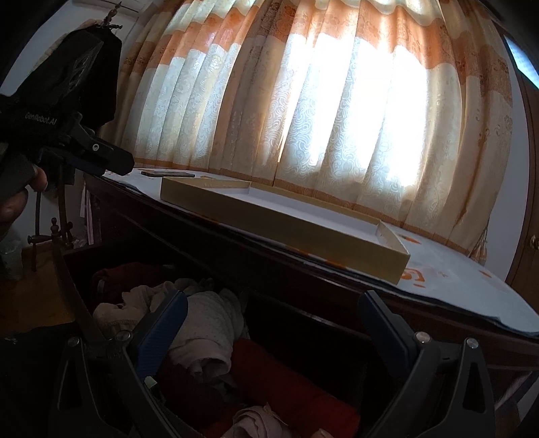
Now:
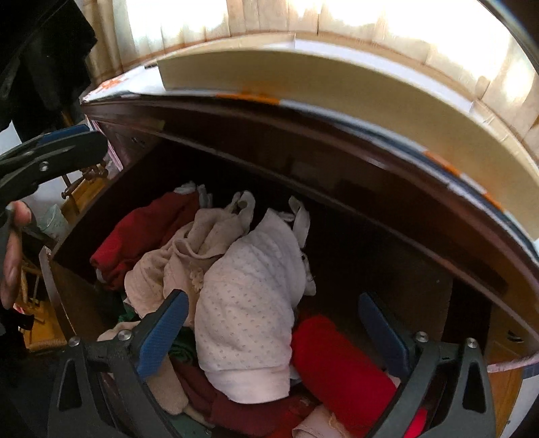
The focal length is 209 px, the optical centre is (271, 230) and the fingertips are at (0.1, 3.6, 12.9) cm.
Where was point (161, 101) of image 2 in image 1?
[156, 204]
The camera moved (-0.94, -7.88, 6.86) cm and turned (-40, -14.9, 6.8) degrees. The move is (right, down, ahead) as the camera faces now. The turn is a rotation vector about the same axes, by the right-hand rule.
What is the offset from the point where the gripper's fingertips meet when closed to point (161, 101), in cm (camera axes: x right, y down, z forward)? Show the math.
Same point in image 1: (156, 204)
Lens distortion: too large to triangulate
Depth ≈ 14.2 cm
Right of the camera ≈ -9.9 cm
Down from the camera ≈ -11.6 cm
From the fingertips = (right, down, depth) − fingertips = (-9.9, -11.6, 14.2) − (0.1, 3.6, 12.9) = (-10.0, -15.2, 1.3) cm
Between the fingers? no
